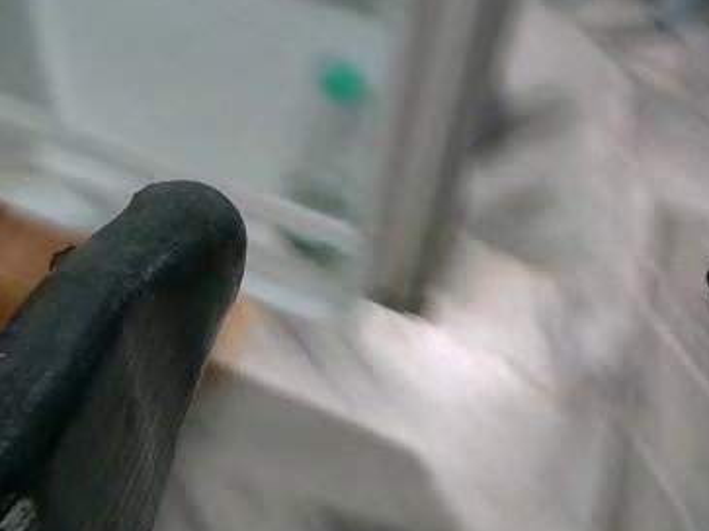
distance camera the spot at (399, 463)
Measure in inches.
35.0 inches.
Who's closer to the camera, the spot at (424, 147) or the spot at (463, 369)?
The spot at (424, 147).
The spot at (454, 391) is how far from the camera? Measure in inches.
37.3 inches.
